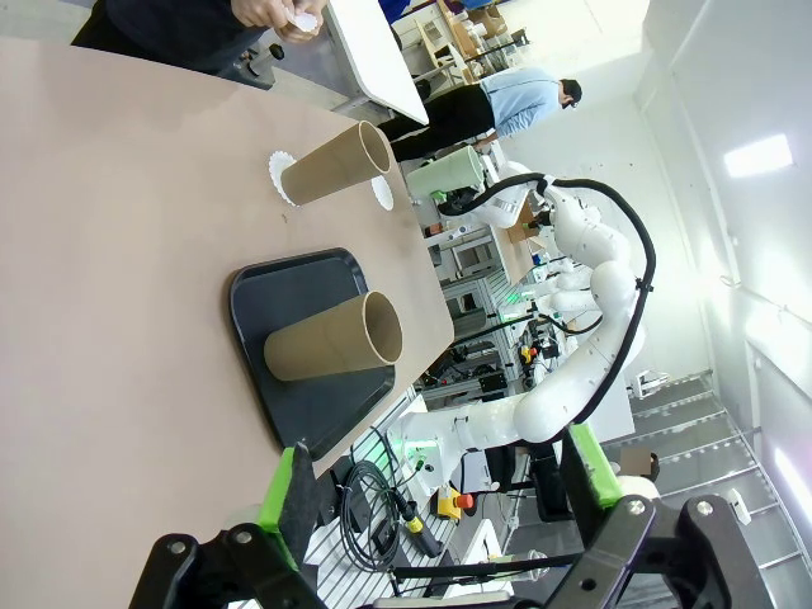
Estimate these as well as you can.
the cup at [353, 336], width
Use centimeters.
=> 7.4
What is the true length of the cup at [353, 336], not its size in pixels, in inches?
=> 6.9
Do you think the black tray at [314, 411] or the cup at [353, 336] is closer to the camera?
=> cup
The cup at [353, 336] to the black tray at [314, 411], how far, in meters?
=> 0.182
